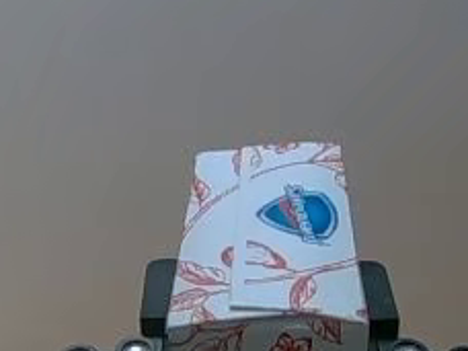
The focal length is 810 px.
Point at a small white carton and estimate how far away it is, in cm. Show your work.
Location: (265, 313)
Edges: (170, 302), (363, 300)
Apparent size = sqrt((363 - 170)**2 + (302 - 300)**2) = 193 px
Physical size ~ 3.5 cm
Depth = focal length * physical size / apparent size = 810 * 3.5 / 193 = 14.7 cm
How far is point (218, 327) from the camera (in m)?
0.146
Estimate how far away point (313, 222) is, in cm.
16.2
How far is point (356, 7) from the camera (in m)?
0.395
